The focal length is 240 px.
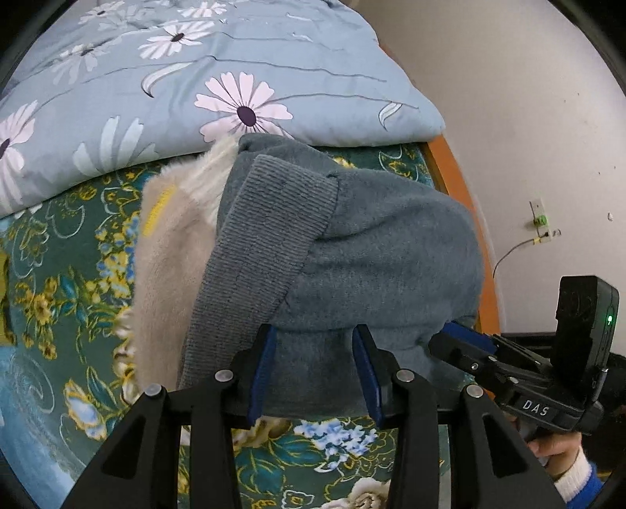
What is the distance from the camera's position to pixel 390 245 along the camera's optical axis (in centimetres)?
10.9

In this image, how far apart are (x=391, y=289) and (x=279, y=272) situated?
0.183 feet

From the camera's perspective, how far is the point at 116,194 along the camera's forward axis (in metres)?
0.23

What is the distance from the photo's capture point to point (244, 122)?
0.851ft

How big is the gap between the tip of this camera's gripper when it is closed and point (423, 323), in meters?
0.07

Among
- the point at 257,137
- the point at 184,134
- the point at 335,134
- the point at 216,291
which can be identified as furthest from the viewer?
the point at 335,134

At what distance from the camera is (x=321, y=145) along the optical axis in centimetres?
33.4

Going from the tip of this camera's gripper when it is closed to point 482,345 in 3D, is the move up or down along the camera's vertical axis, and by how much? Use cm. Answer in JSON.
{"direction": "down", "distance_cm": 3.3}

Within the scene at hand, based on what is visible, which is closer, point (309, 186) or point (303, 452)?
point (309, 186)

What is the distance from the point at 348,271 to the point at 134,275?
26.5 centimetres

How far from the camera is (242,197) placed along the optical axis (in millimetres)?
87

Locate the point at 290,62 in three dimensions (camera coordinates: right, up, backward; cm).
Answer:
(-3.4, 34.6, -29.4)

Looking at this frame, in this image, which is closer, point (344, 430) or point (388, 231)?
point (388, 231)

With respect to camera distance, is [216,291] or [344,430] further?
[344,430]

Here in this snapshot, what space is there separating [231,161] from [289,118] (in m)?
0.18

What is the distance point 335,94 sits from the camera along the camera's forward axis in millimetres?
312

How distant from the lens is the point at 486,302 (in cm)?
45.7

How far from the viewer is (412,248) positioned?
0.11 meters

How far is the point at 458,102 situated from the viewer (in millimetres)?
1185

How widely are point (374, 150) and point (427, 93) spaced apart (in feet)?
5.80

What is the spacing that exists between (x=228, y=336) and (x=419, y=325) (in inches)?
4.29

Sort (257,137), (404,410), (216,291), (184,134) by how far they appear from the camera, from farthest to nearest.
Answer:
(184,134) → (257,137) → (216,291) → (404,410)

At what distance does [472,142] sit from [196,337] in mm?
1845

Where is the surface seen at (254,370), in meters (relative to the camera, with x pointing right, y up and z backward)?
(-0.020, -0.037, -0.078)

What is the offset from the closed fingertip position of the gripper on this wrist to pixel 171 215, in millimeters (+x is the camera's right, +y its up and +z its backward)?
(-95, 70, -11)

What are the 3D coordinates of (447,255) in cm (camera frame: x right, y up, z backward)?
(8.1, 0.7, -12.5)

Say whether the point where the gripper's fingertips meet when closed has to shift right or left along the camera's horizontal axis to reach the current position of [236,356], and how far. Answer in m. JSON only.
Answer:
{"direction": "left", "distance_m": 0.030}
